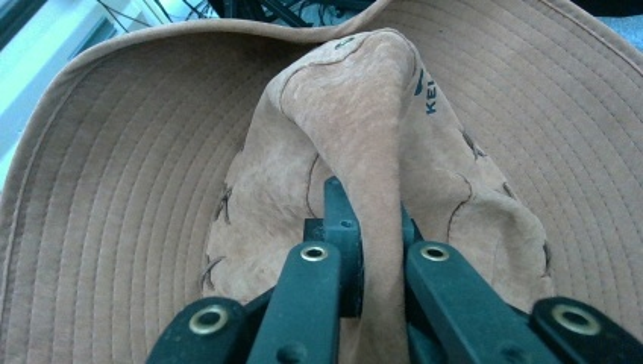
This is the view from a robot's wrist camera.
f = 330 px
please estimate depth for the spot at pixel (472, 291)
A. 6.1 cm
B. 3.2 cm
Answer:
A
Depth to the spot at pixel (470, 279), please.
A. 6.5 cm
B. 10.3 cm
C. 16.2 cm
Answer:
A
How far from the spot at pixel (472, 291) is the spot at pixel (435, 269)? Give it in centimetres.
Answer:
0.9 cm.
